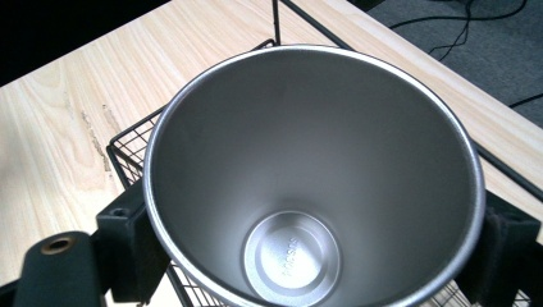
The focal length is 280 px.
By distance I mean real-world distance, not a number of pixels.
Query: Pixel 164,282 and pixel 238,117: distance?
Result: 0.185 meters
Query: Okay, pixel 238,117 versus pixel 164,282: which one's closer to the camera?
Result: pixel 238,117
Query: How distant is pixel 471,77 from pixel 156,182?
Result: 1.295 meters
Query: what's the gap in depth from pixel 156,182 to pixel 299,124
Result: 0.032 meters
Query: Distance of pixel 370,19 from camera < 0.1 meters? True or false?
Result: false
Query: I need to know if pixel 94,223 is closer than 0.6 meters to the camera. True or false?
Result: true
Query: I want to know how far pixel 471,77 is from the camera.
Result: 1.050 meters
